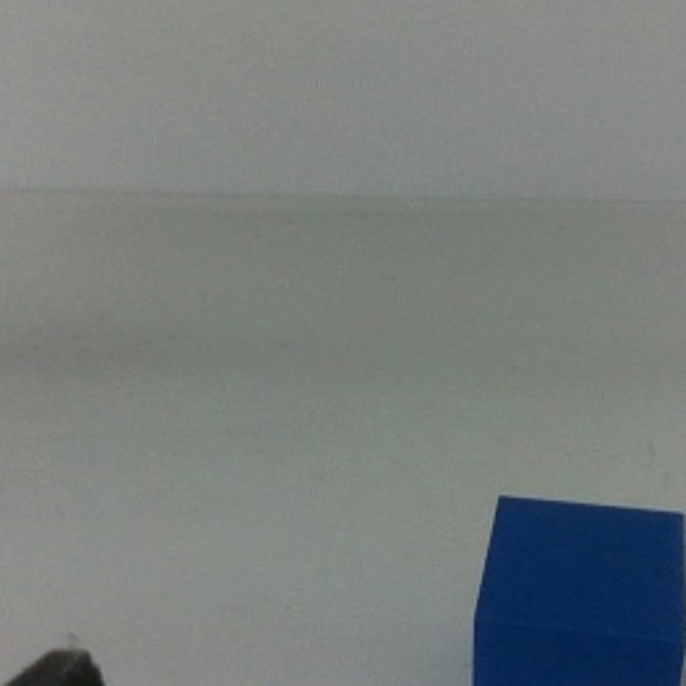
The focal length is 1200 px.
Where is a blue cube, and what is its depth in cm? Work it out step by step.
Location: (581, 639)
Edges: (475, 631), (684, 650)
Size in the image = √((684 − 475)² + (650 − 631)²) = 210 px
True size ≈ 4.8 cm
Distance = focal length × true size / size in the image = 1200 × 4.8 / 210 = 27.4 cm
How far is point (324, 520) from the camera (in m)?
0.40
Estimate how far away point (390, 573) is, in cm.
37.9
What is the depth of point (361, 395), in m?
0.47
